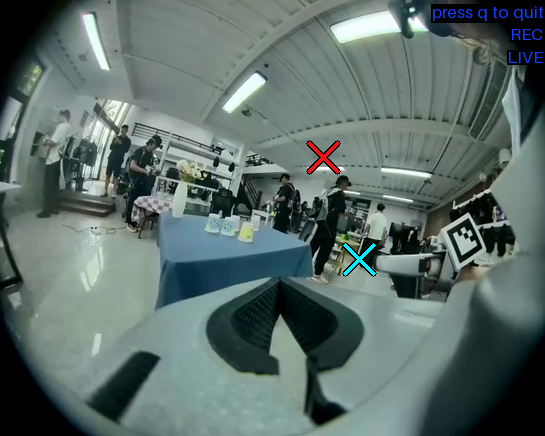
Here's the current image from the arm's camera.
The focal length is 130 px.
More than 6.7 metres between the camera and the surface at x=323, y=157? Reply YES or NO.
NO
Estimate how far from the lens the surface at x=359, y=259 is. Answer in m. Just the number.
3.59
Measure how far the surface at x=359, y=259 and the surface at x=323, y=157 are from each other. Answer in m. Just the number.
3.53
